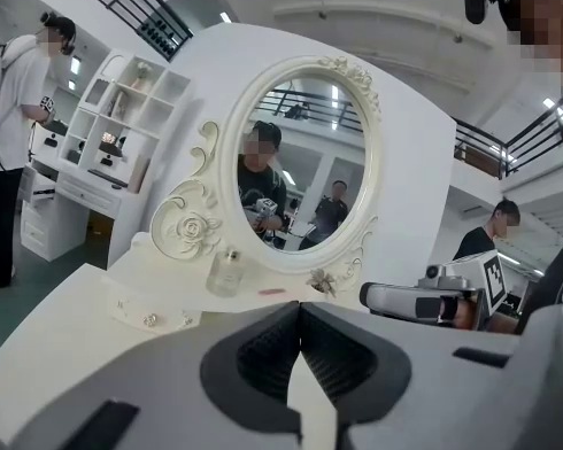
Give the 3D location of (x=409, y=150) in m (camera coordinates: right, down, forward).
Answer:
(0.694, -0.405, 0.755)

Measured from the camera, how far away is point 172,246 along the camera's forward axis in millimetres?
355

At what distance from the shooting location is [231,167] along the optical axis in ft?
1.18

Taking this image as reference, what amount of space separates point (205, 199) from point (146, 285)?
205 millimetres

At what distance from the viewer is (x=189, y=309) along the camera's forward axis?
0.26m

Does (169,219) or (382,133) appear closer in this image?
(169,219)

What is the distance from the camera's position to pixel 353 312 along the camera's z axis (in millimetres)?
88

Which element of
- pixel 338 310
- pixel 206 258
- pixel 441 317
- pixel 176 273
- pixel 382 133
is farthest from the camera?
pixel 382 133

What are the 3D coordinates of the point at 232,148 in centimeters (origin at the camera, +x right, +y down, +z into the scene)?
(-10.7, -16.4, 35.0)

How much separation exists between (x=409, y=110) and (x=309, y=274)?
113.8 centimetres

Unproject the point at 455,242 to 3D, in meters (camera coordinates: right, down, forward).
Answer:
(3.419, 0.385, 2.478)

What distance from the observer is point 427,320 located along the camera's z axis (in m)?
0.12

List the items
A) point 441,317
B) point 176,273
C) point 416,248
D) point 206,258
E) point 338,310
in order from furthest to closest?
1. point 416,248
2. point 206,258
3. point 176,273
4. point 441,317
5. point 338,310

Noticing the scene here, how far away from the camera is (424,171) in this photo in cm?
73.1

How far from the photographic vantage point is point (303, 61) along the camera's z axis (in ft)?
1.17

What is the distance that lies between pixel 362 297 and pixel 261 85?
45.8cm

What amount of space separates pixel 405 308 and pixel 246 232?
1.127ft

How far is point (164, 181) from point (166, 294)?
1.61 meters

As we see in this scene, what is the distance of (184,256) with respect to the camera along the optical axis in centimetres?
36.8

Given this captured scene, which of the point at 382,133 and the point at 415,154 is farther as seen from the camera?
the point at 415,154

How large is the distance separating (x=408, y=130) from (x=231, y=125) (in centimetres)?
99.6

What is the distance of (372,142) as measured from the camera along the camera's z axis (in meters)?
0.56

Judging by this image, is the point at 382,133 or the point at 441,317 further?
the point at 382,133
